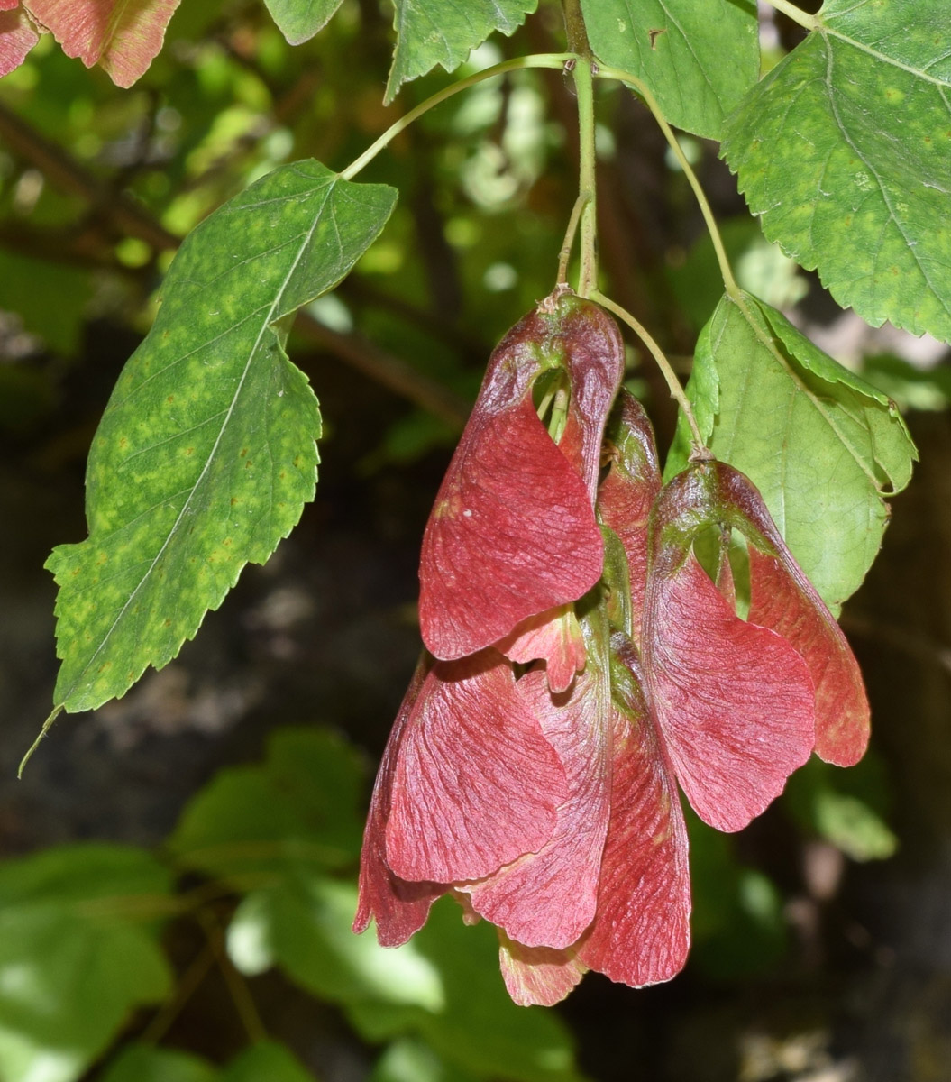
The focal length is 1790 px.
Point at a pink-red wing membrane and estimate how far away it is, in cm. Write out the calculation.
Pixel: (520, 488)
Edge pixels: (459, 656), (582, 303)
Span in the image = √((582 − 459)² + (656 − 303)²) = 374 px
Real span ≈ 2.6 cm
Depth = focal length × real span / span in the image = 1790 × 2.6 / 374 = 12.4 cm
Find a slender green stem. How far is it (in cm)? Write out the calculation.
Pixel: (587, 173)
Edge pixels: (584, 59), (587, 294)
Span in the image = √((587 − 584)² + (294 − 59)²) = 235 px
Real span ≈ 1.8 cm
Depth = focal length × real span / span in the image = 1790 × 1.8 / 235 = 13.7 cm
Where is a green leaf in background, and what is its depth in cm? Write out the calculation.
Pixel: (204, 429)
Edge pixels: (86, 707), (320, 166)
Span in the image = √((320 − 86)² + (707 − 166)²) = 589 px
Real span ≈ 4.7 cm
Depth = focal length × real span / span in the image = 1790 × 4.7 / 589 = 14.3 cm
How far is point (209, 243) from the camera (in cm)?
14.7
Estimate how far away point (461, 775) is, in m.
0.13
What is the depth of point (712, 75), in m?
0.15
